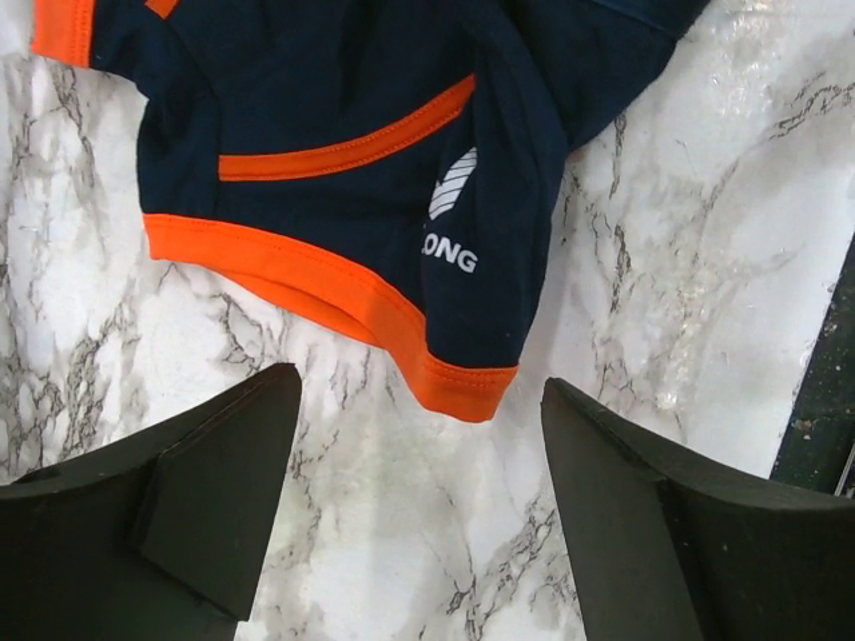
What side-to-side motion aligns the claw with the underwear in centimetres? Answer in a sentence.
That's 2.2 cm left.

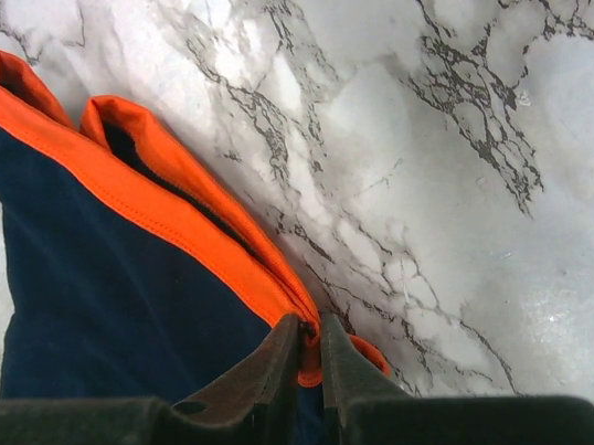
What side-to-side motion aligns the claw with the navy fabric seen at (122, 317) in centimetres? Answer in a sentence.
That's 8.5 cm left.

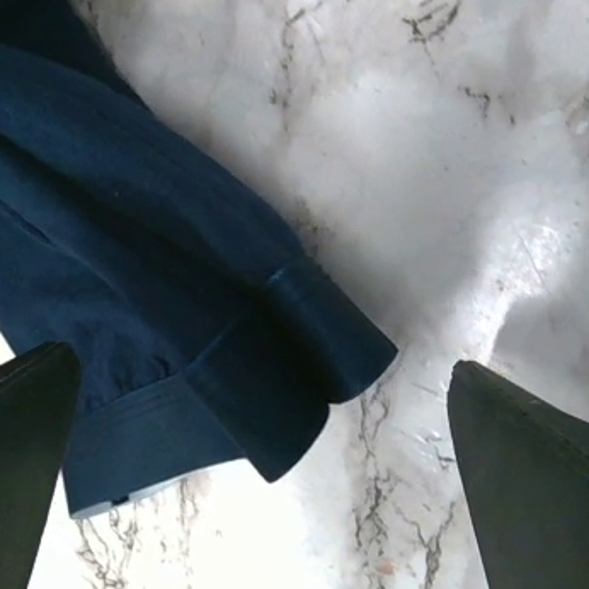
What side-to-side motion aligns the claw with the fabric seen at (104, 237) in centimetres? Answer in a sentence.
That's 3.6 cm left.

